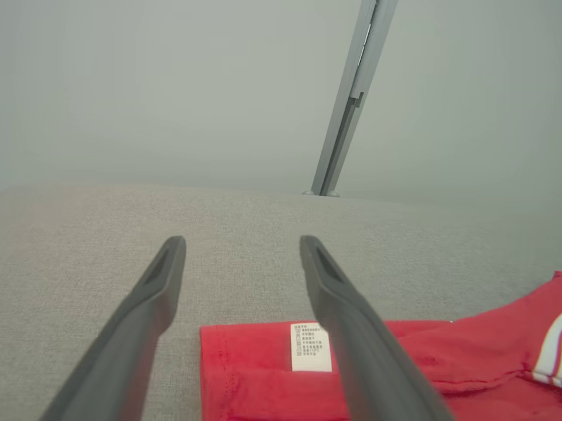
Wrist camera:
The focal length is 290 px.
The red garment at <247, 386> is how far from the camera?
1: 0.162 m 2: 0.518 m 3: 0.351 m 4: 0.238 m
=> 1
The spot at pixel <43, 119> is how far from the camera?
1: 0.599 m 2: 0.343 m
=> 1
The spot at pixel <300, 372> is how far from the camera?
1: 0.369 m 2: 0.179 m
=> 2
